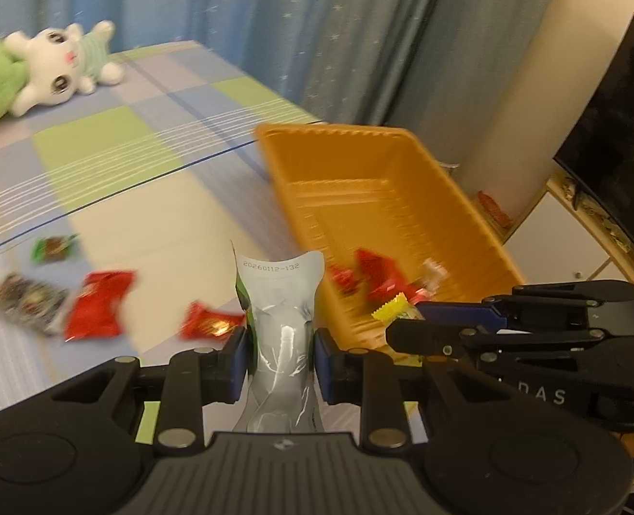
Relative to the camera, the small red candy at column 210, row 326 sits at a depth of 263 mm.
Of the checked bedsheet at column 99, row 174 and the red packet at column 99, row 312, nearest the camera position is the red packet.
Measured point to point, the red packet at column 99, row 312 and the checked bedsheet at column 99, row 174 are 191 mm apart.
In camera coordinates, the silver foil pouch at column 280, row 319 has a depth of 152 mm.
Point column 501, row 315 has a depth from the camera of 178 mm.
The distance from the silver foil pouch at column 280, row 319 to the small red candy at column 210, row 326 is 131 mm.
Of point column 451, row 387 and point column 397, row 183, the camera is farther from point column 397, row 183.
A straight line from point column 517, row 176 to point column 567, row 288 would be 1490 mm long.
